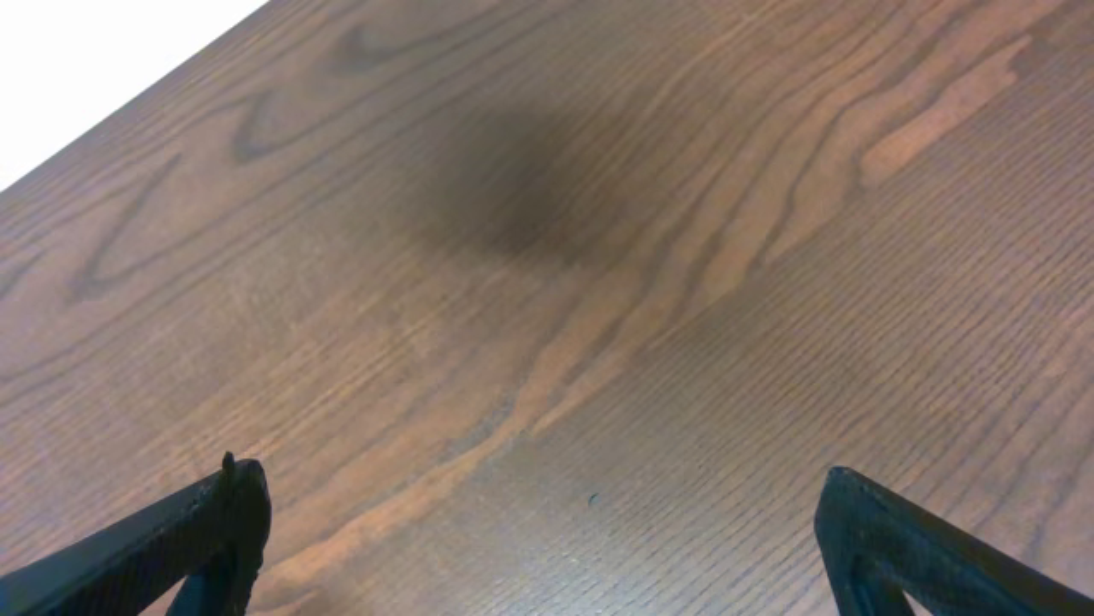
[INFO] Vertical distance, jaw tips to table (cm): 19.6
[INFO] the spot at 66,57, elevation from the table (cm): 4.7
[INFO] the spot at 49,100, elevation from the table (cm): 3.3
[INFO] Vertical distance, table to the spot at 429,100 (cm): 0.0
